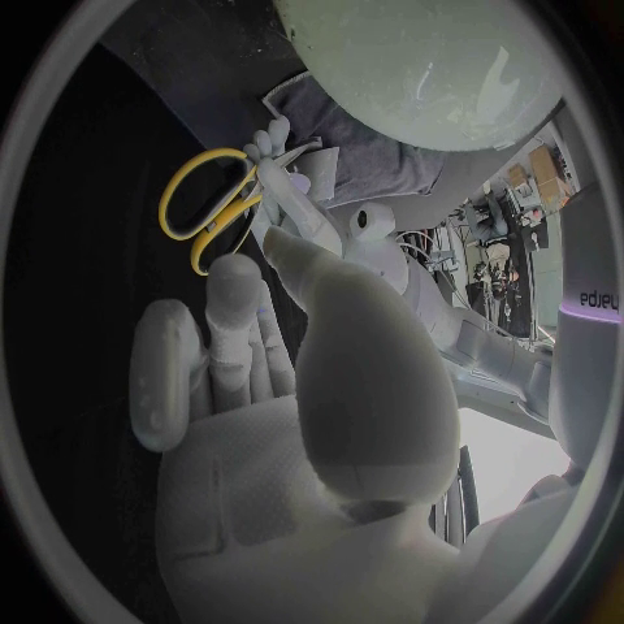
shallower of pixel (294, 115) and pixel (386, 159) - Pixel (294, 115)
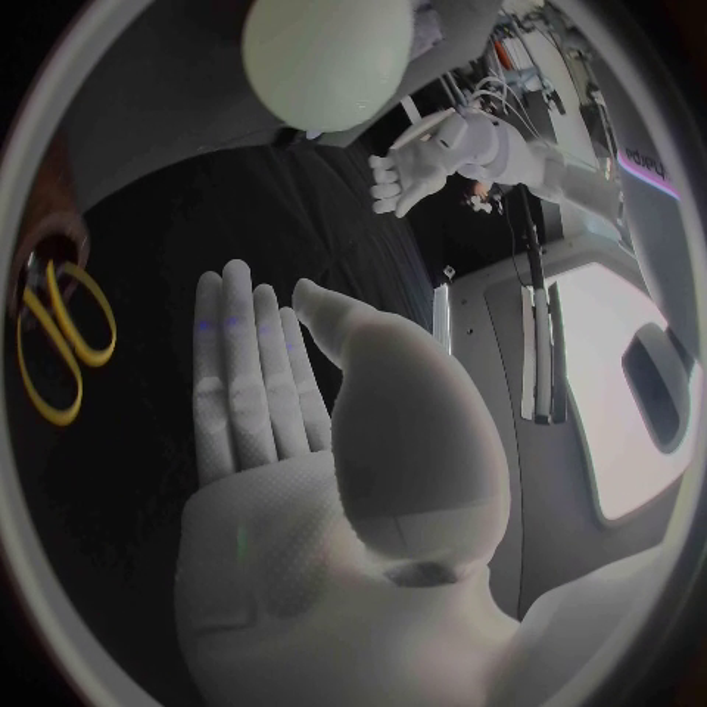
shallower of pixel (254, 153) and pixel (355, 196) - Pixel (254, 153)
